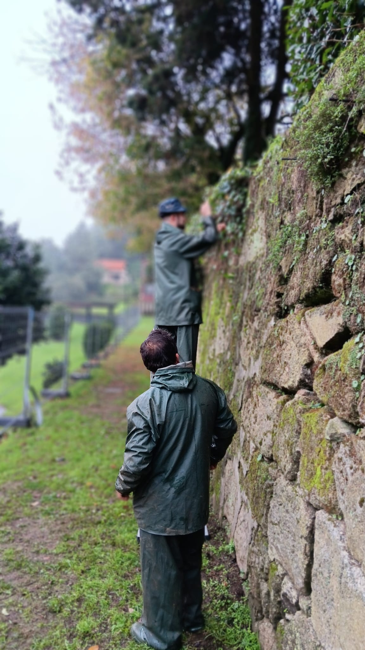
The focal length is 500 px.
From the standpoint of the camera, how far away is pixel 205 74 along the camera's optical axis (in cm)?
961

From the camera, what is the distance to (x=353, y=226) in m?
2.19

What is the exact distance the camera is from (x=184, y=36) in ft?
28.8

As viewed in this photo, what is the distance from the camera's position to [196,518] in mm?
2631

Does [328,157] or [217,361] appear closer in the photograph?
[328,157]

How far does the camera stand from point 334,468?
2096 mm

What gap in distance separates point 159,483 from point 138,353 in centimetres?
1434

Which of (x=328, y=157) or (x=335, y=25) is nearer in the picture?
(x=328, y=157)

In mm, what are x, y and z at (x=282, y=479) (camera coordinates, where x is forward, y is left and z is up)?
(2641, -535, -824)

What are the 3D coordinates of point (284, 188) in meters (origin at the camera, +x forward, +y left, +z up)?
(3.08, -0.64, 0.85)

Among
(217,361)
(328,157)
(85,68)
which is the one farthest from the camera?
(85,68)

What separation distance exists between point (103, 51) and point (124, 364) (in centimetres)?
801

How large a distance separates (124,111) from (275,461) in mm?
10484

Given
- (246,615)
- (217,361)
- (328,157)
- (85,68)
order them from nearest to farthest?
(328,157) → (246,615) → (217,361) → (85,68)

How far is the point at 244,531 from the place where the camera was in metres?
3.21

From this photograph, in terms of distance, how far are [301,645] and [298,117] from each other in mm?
2784

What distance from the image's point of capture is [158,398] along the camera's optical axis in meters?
2.57

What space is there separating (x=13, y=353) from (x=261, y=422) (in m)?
5.91

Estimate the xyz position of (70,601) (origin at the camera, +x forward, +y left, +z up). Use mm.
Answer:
(3275, 743, -1826)

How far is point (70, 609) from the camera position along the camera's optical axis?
322 centimetres

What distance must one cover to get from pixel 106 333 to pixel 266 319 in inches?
544

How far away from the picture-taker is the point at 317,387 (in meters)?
2.41
